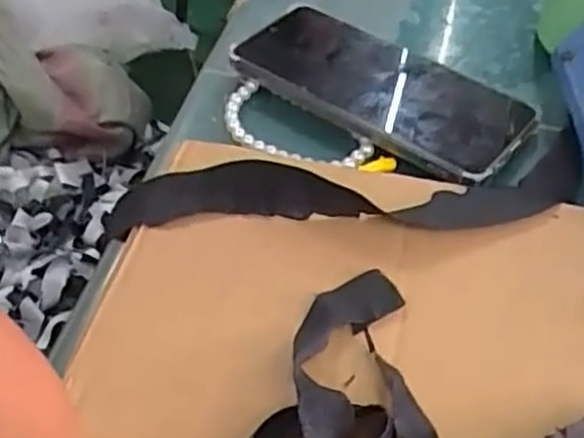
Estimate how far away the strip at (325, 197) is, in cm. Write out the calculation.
Opposite edges: (104, 221), (582, 170)
Physical size across the line of sight ~ 23.3 cm
Size in pixels = sqrt((582 - 104)**2 + (221 - 170)**2) = 481 px
Focal length ~ 720 px
Depth = focal length * physical size / size in pixels = 720 * 23.3 / 481 = 34.9 cm
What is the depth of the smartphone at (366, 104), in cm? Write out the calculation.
Opposite edges: (251, 34), (511, 155)
Physical size across the line of sight ~ 15.6 cm
Size in pixels = sqrt((511 - 251)**2 + (155 - 34)**2) = 287 px
Depth = focal length * physical size / size in pixels = 720 * 15.6 / 287 = 39.1 cm
